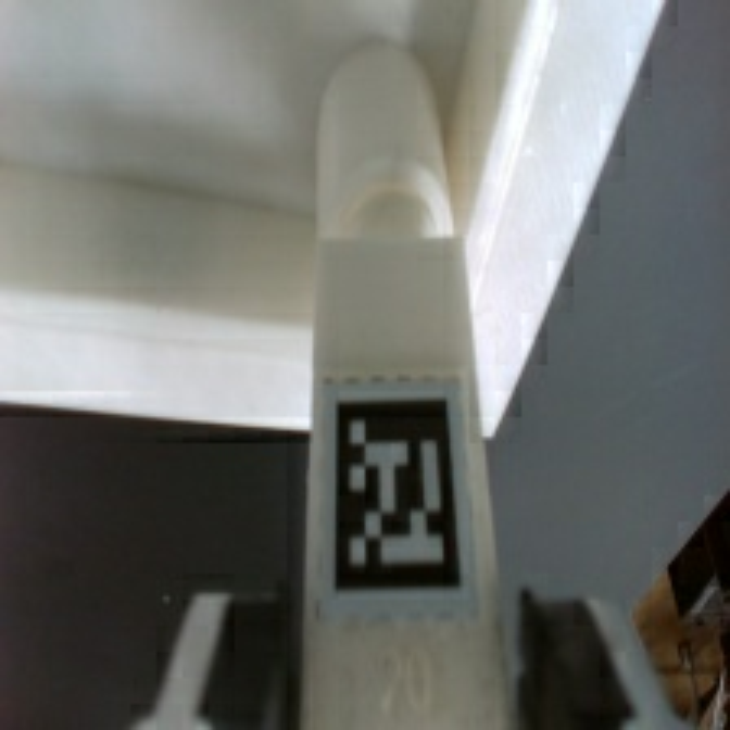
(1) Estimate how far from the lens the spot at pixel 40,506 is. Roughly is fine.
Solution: Maybe 0.22 m.
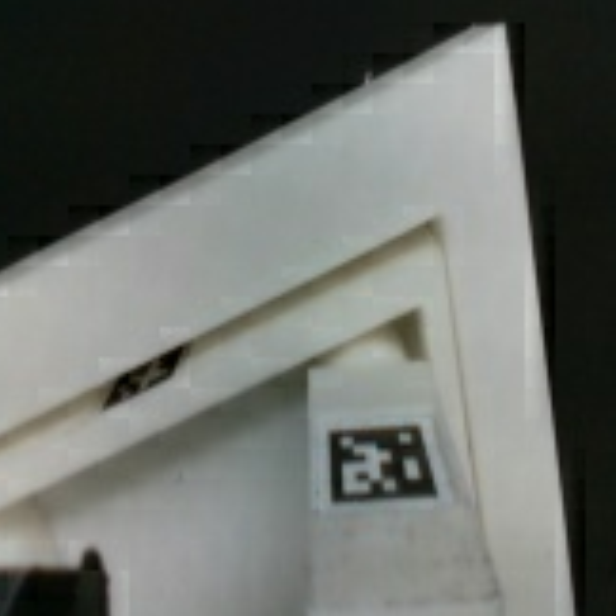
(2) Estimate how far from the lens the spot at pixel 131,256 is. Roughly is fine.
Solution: Maybe 0.14 m.
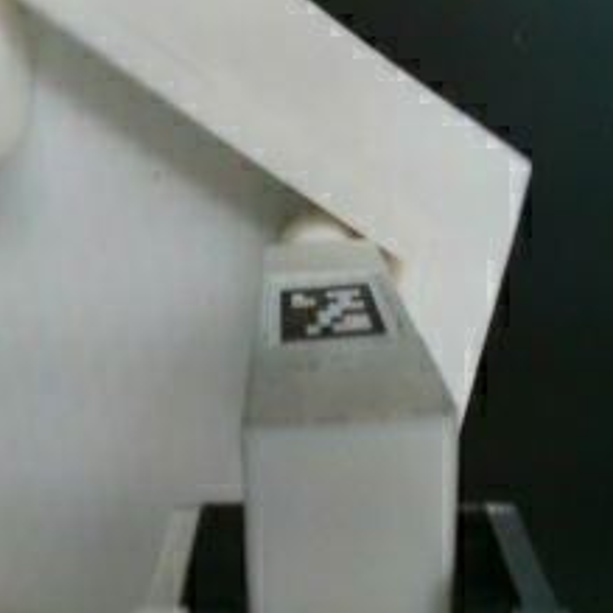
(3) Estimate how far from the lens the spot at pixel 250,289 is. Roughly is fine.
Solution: Maybe 0.15 m.
